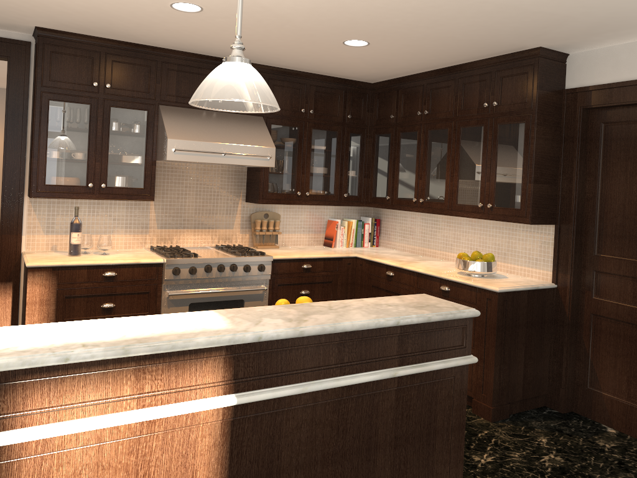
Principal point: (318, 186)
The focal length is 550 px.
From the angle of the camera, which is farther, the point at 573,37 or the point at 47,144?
the point at 47,144

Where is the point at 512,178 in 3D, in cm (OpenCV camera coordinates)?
(143, -6, 404)

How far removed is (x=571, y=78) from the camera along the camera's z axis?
3996mm

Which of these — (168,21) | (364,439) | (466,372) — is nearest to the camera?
(364,439)

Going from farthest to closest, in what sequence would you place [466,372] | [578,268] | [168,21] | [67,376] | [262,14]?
[578,268]
[168,21]
[262,14]
[466,372]
[67,376]

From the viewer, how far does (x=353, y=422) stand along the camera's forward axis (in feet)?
6.23

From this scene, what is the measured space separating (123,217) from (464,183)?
287 centimetres

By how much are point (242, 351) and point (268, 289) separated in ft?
10.0

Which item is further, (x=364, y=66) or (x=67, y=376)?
(x=364, y=66)

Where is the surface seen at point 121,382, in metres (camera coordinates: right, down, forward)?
(-0.54, 0.53, 1.50)

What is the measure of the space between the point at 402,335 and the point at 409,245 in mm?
3498

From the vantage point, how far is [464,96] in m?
4.50

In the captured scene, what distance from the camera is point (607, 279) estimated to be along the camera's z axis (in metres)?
3.80

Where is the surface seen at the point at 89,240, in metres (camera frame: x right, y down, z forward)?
(-1.79, 0.42, 4.28)

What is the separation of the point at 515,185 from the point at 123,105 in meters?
3.07

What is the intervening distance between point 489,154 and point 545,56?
0.81 m

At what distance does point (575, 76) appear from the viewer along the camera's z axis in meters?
3.97

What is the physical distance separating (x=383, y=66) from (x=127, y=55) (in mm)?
2121

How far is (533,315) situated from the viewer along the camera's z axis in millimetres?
3923

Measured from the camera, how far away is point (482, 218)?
4272mm

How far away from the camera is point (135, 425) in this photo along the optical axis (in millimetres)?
1512

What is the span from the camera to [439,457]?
2114 mm

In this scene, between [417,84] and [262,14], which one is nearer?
[262,14]
